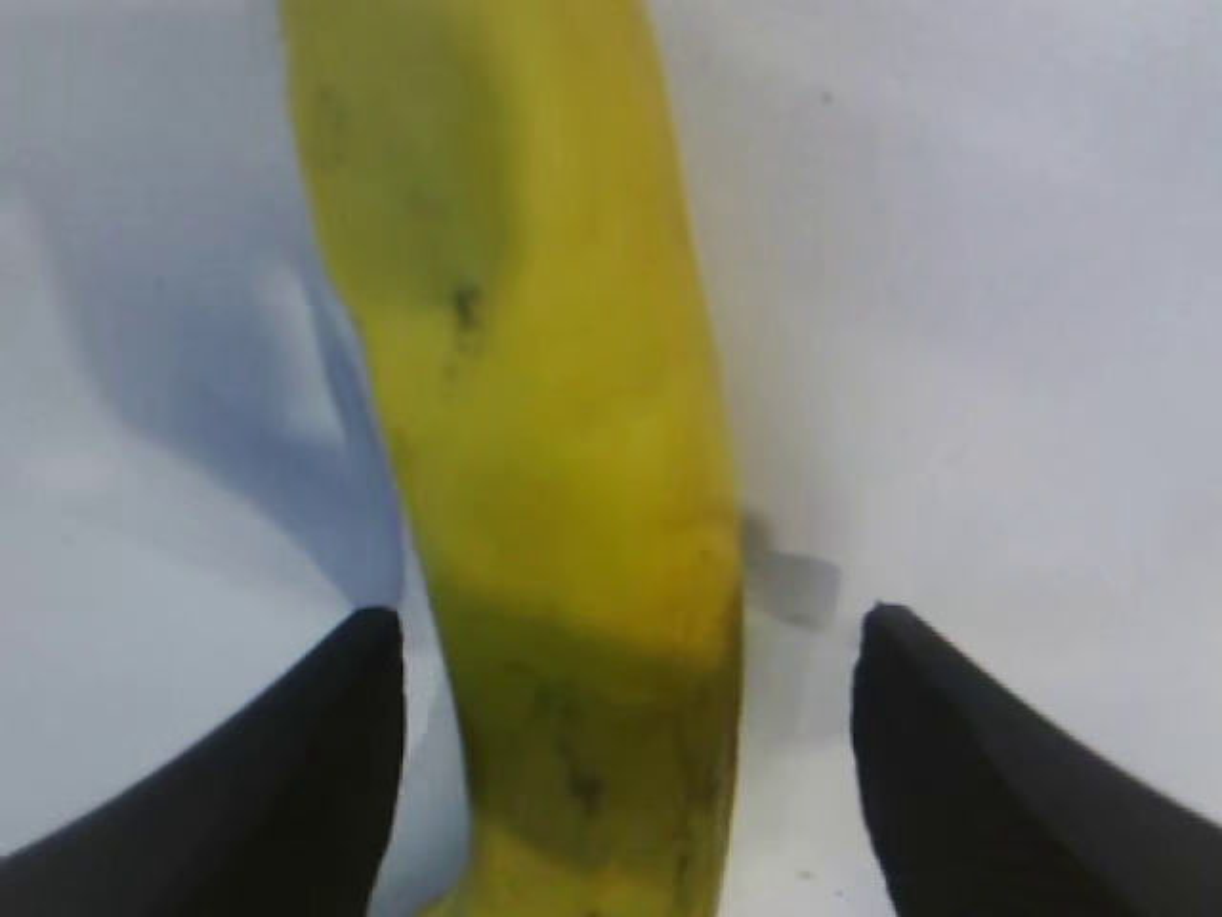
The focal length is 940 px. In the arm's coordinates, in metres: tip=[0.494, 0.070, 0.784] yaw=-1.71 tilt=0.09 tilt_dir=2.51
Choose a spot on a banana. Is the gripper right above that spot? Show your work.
Banana: pixel (537, 383)
Spot straight below the gripper: (633, 704)
Error right in the picture ≈ -0.008 m
Error up in the picture ≈ 0.051 m
Picture right, in the arm's axes = (cos(yaw), sin(yaw)) = (cos(-1.71), sin(-1.71)) = (-0.139, -0.990)
Picture up, in the arm's axes = (-sin(yaw), cos(yaw)) = (0.990, -0.139)
Move = error right * picture right + error up * picture up = -0.008 * (-0.139, -0.990) + 0.051 * (0.990, -0.139) = (0.052, 0.001) m
Goal = tip + move = (0.494, 0.070) + (0.052, 0.001) = (0.546, 0.071) m
Distance to move = sqrt(0.052^2 + 0.001^2) = 0.052 m
Lined up (within 0.02 m)? 0.052 >= 0.02, so no
